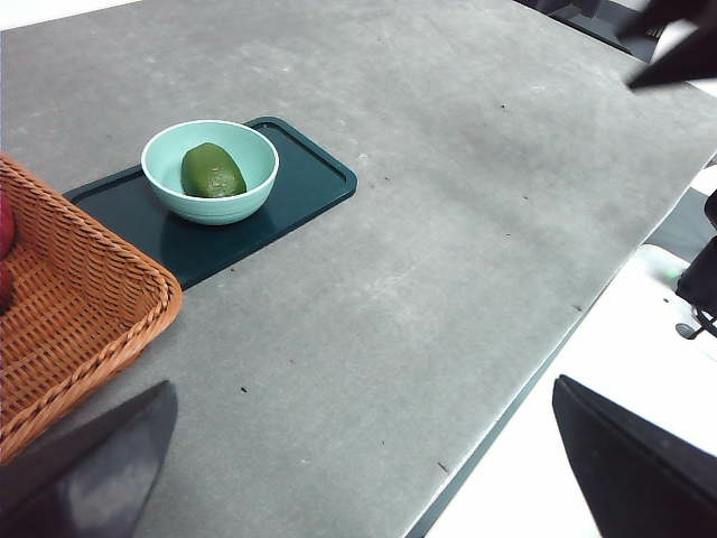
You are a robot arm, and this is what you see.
the spot at (197, 340) → the avocado at (211, 170) length:
169 millimetres
depth reading for the spot at (562, 399):
116 millimetres
camera range to the avocado at (211, 170):
486 millimetres
the spot at (329, 284) distance from lens:
468 millimetres
the spot at (67, 490) vs the spot at (15, 76) nearer:
the spot at (67, 490)
camera range to the spot at (197, 340):
412 millimetres
the spot at (225, 409) z-depth:
375 millimetres
